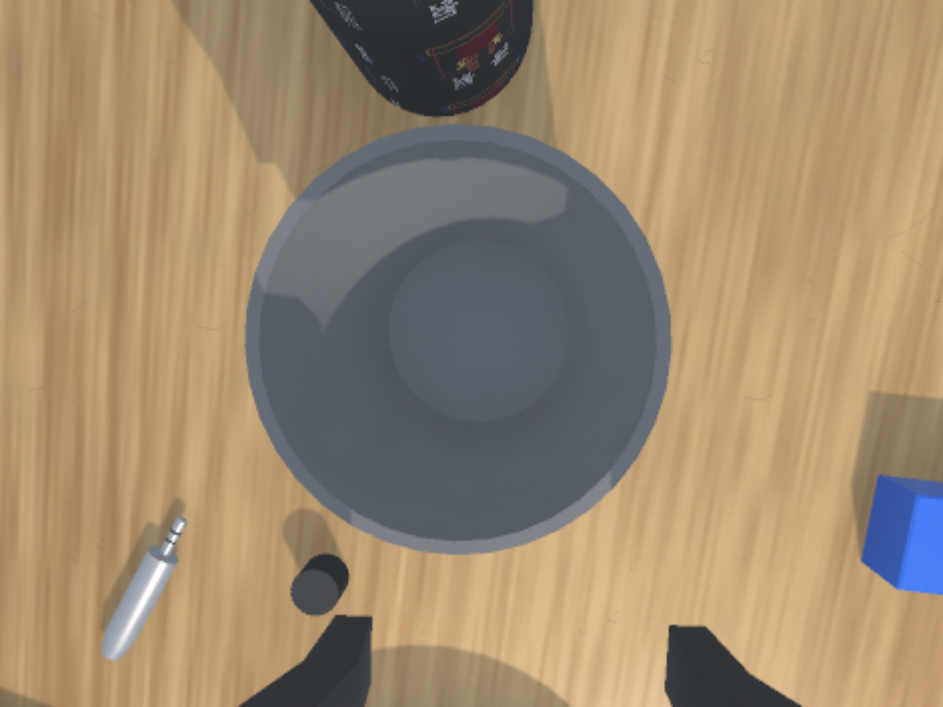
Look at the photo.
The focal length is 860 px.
Query: Gripper tips nearest to the cap or the plug? Tell me briefly.
Result: The cap sits closer.
Query: I'm trying to aim at the cup — tell me the sideways and up/down shift. Tell me briefly.
Result: The move is 14 mm left and 55 mm up.
Query: how far should the hand go to the side and up or down to be in front of the block
Tell me briefly.
Result: I'd say 119 mm right and 3 mm up.
